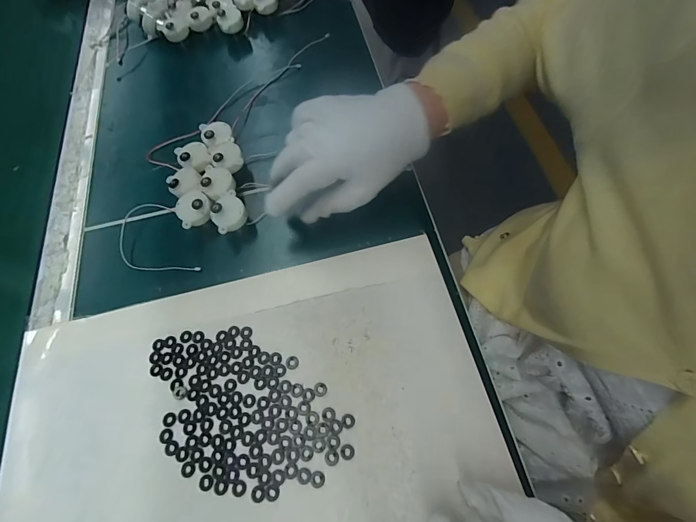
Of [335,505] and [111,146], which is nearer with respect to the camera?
[335,505]

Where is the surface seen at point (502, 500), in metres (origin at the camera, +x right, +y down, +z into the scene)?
(0.093, 0.145, 0.208)

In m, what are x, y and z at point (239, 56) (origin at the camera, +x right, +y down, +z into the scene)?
(-0.145, -0.272, 0.459)

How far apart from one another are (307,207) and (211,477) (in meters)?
0.224

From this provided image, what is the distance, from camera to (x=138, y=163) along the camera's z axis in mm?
390

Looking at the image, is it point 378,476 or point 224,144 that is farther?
point 224,144

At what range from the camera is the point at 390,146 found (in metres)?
0.296

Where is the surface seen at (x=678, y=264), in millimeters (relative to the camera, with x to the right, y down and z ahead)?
(186, 2, 195)

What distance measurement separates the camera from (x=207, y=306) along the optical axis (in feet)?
1.026

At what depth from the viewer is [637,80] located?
0.684 ft

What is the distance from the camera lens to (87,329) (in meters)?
0.313

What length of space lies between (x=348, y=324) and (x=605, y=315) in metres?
0.186

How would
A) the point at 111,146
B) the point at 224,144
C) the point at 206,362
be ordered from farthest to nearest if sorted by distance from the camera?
the point at 111,146 → the point at 224,144 → the point at 206,362

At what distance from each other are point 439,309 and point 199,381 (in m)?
0.211

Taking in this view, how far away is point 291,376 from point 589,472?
298mm

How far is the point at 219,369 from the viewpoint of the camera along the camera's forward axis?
28.9 centimetres

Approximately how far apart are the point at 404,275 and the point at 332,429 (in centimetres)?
14.0

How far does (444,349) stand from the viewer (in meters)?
0.281

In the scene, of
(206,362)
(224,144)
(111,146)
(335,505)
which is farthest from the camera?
(111,146)

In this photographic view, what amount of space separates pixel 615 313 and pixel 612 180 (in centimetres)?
8.8

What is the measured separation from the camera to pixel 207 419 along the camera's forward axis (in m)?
0.273

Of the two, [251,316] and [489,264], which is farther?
[489,264]

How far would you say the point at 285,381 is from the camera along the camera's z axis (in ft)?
0.921
